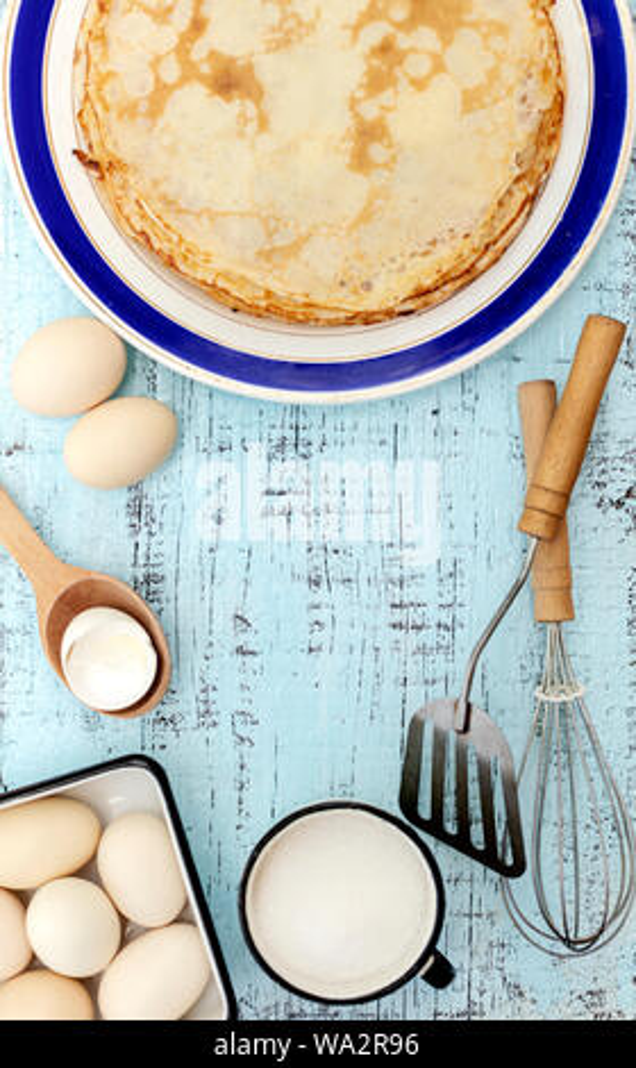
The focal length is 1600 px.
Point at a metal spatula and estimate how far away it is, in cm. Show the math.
Position in the image: (455, 726)
Endpoints: (450, 844), (600, 316)
Apparent size = sqrt((600 - 450)^2 + (844 - 316)^2) = 549 px
Physical size ≈ 26.2 cm
Distance = focal length * physical size / apparent size = 1600 * 26.2 / 549 = 76.4 cm
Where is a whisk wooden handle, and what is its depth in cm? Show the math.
Position in the image: (559, 546)
Endpoints: (532, 382), (557, 621)
Apparent size = sqrt((557 - 532)^2 + (621 - 382)^2) = 240 px
Physical size ≈ 11.4 cm
Distance = focal length * physical size / apparent size = 1600 * 11.4 / 240 = 76.0 cm
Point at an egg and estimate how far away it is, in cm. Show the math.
Position in the image: (69, 366)
Endpoints: (14, 394), (121, 341)
Apparent size = sqrt((121 - 14)^2 + (394 - 341)^2) = 119 px
Physical size ≈ 5.6 cm
Distance = focal length * physical size / apparent size = 1600 * 5.6 / 119 = 75.3 cm
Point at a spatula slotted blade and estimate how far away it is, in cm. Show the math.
Position in the image: (464, 787)
Endpoints: (425, 707), (507, 878)
Apparent size = sqrt((507 - 425)^2 + (878 - 707)^2) = 190 px
Physical size ≈ 9.1 cm
Distance = focal length * physical size / apparent size = 1600 * 9.1 / 190 = 76.6 cm
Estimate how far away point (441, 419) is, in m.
0.780
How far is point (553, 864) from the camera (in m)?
0.777
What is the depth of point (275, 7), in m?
0.697
